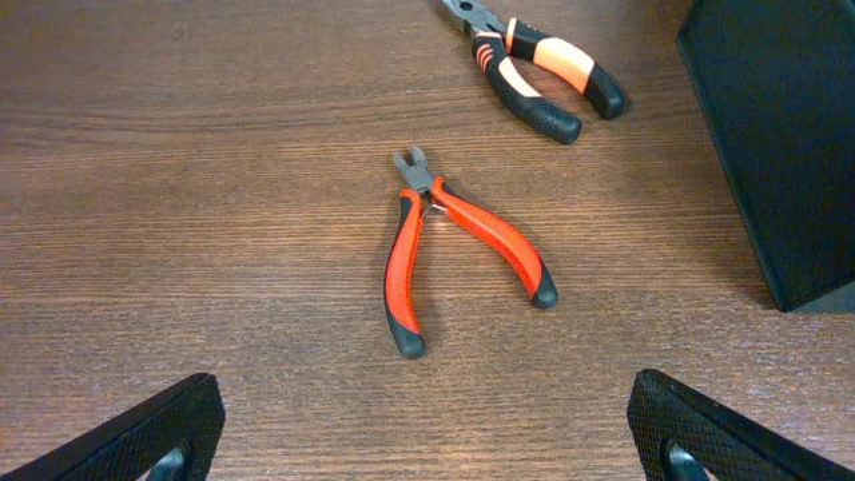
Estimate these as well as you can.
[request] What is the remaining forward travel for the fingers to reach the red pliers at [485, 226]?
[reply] 11.4cm
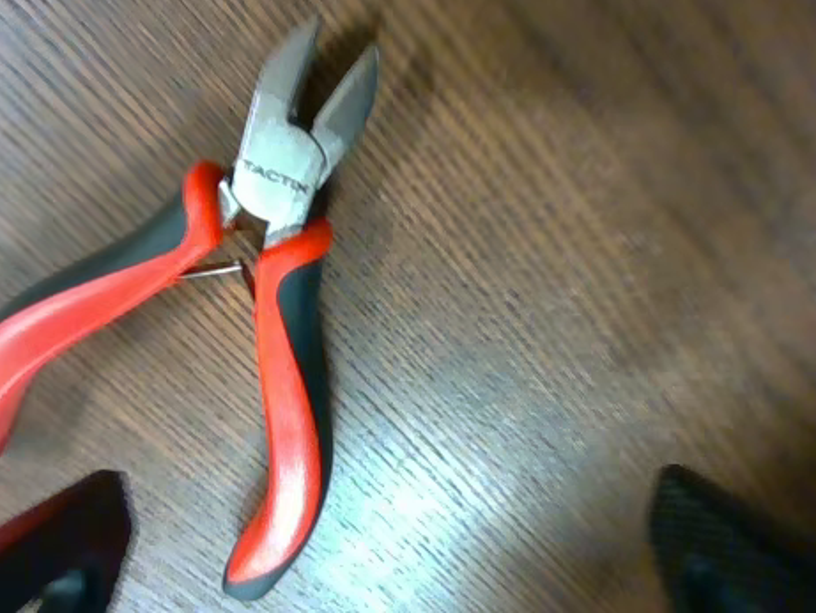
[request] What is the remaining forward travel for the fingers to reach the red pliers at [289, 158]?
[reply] 1.5cm
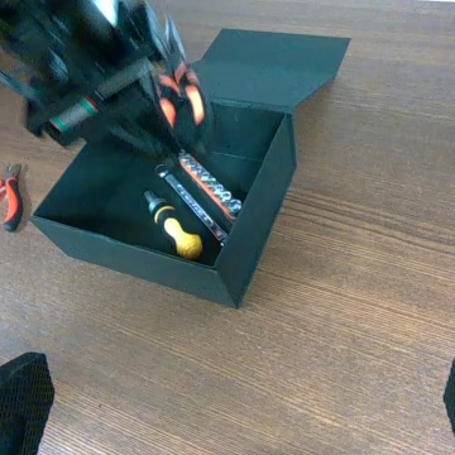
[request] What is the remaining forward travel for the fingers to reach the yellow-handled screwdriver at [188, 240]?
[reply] 28.3cm
